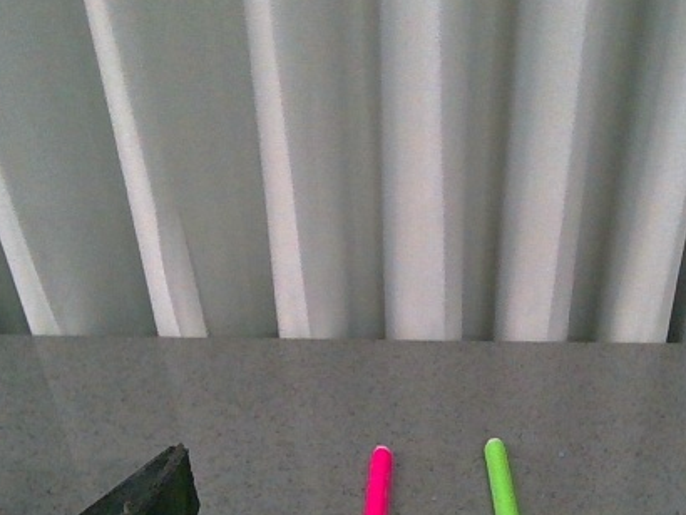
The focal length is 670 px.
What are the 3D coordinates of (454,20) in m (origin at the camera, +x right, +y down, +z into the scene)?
(0.085, -0.179, 0.517)

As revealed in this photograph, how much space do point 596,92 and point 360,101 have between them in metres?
0.200

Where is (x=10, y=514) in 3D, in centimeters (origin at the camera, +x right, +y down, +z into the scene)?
(-22.9, 17.8, 46.4)

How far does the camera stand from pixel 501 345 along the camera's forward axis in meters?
0.635

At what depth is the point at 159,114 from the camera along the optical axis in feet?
1.928

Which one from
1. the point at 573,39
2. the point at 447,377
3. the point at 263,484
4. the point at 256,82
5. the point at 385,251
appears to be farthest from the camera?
the point at 385,251

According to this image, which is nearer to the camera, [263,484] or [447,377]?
[263,484]

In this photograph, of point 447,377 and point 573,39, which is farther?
point 447,377

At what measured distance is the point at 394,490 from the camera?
458mm

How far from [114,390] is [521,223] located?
389mm

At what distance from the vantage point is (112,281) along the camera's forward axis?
708 millimetres

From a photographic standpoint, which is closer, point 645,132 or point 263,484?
point 263,484

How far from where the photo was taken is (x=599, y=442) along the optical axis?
0.492 meters

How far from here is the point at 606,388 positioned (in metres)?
0.557

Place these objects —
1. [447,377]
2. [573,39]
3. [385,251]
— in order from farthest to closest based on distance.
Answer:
[385,251] → [447,377] → [573,39]

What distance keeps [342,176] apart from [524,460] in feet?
0.974

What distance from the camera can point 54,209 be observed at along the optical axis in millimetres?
645

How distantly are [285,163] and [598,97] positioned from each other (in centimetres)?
26.4

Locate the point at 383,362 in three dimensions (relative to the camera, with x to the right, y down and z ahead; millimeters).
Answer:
(39, 98, 618)

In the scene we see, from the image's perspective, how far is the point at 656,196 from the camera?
554mm

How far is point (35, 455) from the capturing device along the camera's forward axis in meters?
0.522

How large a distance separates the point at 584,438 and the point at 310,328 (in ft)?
0.920

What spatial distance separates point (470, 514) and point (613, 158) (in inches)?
13.52
